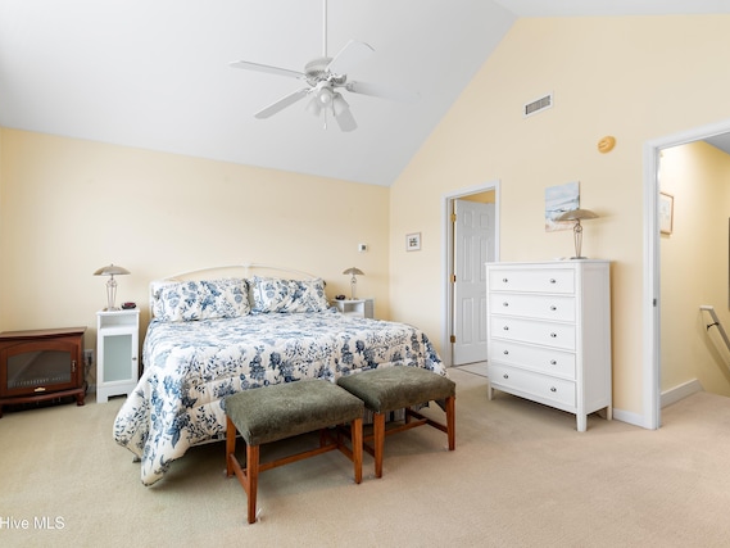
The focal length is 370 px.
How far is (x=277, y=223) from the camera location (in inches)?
183

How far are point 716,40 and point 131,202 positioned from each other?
4.98 m

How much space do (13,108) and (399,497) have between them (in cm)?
431

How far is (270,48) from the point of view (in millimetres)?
3162

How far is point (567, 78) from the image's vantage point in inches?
129

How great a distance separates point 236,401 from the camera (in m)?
1.96

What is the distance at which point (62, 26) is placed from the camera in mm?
2700

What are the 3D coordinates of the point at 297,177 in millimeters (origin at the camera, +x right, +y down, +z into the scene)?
(-887, -1250, 4795)

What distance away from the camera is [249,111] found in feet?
12.4

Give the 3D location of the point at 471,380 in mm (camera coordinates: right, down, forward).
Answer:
(1153, 1156, 4051)

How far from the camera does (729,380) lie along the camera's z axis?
4.11 metres

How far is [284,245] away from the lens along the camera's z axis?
468 cm

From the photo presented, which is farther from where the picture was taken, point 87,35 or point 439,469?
point 87,35

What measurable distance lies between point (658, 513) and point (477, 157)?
133 inches

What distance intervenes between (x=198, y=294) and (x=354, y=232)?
233cm

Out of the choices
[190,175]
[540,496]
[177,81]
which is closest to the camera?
[540,496]

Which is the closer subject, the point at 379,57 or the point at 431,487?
the point at 431,487

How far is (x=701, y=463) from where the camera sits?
7.50 ft

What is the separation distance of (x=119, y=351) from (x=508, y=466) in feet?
11.3

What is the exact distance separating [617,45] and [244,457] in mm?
4083

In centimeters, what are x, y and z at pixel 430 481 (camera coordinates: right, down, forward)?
(36, 116, 208)

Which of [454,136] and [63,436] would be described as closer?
[63,436]

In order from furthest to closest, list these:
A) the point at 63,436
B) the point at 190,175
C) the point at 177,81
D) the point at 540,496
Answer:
the point at 190,175, the point at 177,81, the point at 63,436, the point at 540,496
